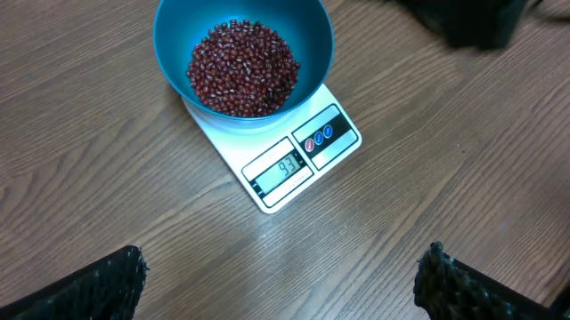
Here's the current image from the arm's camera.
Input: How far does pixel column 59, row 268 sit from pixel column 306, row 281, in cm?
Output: 26.1 cm
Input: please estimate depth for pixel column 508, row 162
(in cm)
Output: 39.4 cm
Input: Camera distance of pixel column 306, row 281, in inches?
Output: 12.9 in
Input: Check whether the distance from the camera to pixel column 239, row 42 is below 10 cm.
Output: no
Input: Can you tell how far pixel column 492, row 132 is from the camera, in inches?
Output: 15.8 in
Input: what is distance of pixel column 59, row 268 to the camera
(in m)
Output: 0.295 m
